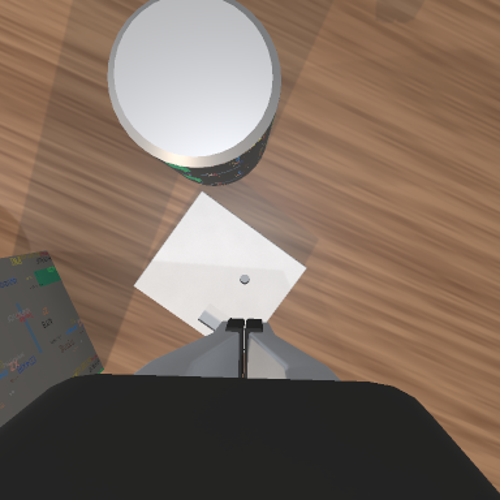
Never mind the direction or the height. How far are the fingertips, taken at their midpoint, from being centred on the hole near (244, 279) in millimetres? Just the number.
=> 13
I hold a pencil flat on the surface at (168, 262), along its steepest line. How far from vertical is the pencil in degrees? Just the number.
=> 90
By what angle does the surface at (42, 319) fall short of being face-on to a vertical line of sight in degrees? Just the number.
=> 90
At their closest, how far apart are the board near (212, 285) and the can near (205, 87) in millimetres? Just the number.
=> 4
